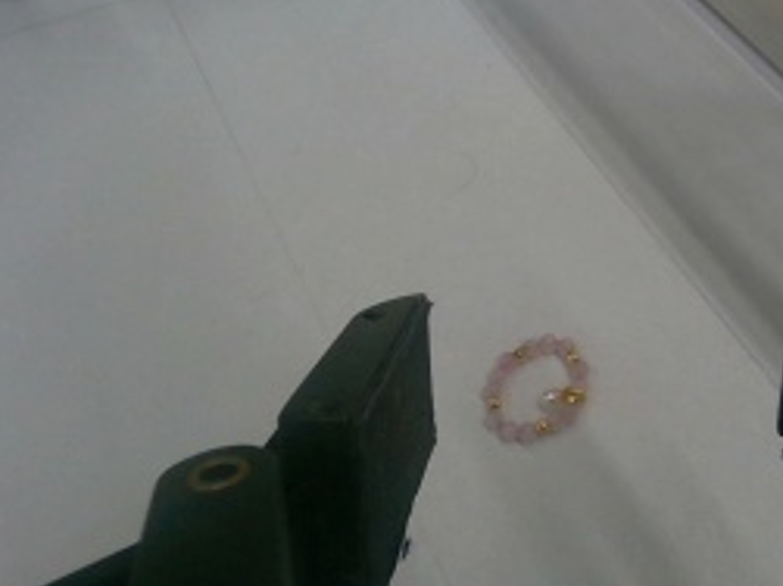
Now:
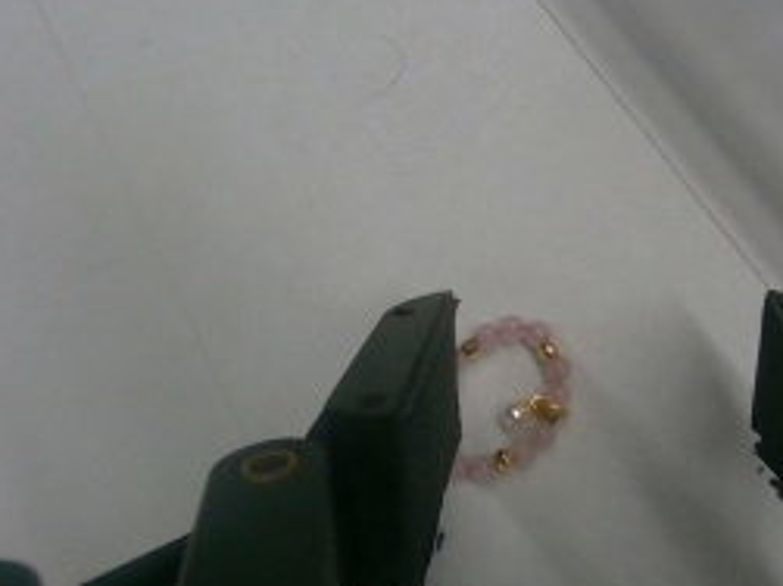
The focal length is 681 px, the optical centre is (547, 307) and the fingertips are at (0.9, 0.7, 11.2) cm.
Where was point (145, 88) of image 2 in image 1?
[297, 179]
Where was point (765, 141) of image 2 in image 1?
[725, 228]
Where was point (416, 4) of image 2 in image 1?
[485, 132]
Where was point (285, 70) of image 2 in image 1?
[394, 171]
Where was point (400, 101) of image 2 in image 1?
[474, 194]
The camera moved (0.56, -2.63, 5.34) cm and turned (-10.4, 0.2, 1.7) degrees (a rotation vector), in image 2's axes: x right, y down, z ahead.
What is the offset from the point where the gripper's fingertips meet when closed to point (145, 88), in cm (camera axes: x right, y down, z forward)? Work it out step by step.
Same point in image 1: (297, 179)
Lens distortion: small
With the camera's turn undone = (297, 179) rotated by (10.4, -0.2, -1.7) degrees = (275, 53)
Disparity in x = 275 - 145 = 130 px
Pixels from centre = 275 - 547 = -272 px
Depth = (focal length * move right - pixels from centre * move ahead) / disparity = (681 * 0.56 - (-272) * 5.34) / 130 = (381.36 - (-1452.48)) / 130 = 1833.84 / 130 = 14.1 cm
Right of the camera = (x - centre x) * depth / focal length = (145 - 547) * 14.1 / 681 = -8.3 cm
Down from the camera = (y - centre y) * depth / focal length = (88 - 307) * 14.1 / 681 = -4.5 cm
Offset = (right, down, depth) - fingertips = (-8.3, -4.5, 14.1) - (0.9, 0.7, 11.2) = (-9.2, -5.2, 2.9) cm
Is that point where the fingertips would close? no
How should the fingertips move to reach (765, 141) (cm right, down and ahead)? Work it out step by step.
Same point in image 1: (725, 228)
Lens distortion: small
With the camera's turn undone = (725, 228) rotated by (10.4, -0.2, -1.7) degrees = (725, 93)
Disparity in y = 93 - 141 = -48 px
Pixels from centre = 93 - 307 = -214 px
Depth = (focal length * move down - pixels from centre * move ahead) / disparity = (681 * (-2.63) - (-214) * 5.34) / (-48) = (-1791.03 - (-1142.76)) / (-48) = -648.27 / (-48) = 13.5 cm
Right of the camera = (x - centre x) * depth / focal length = (765 - 547) * 13.5 / 681 = 4.3 cm
Down from the camera = (y - centre y) * depth / focal length = (141 - 307) * 13.5 / 681 = -3.3 cm
Offset = (right, down, depth) - fingertips = (4.3, -3.3, 13.5) - (0.9, 0.7, 11.2) = (3.4, -4.0, 2.3) cm
Is that point where the fingertips would close? no
